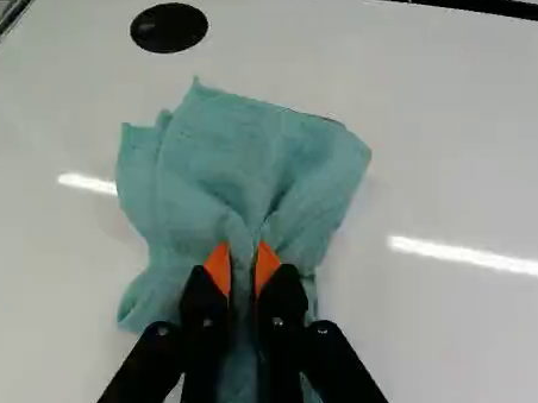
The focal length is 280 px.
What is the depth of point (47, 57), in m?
0.31
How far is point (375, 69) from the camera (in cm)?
29.6
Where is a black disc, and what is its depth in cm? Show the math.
Location: (167, 29)
Endpoints: (131, 28), (207, 28)
Size in pixels = 207 - 131 = 76 px
True size: about 8.9 cm
Distance = focal length * true size / size in pixels = 280 * 8.9 / 76 = 32.8 cm
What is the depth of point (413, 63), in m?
0.30
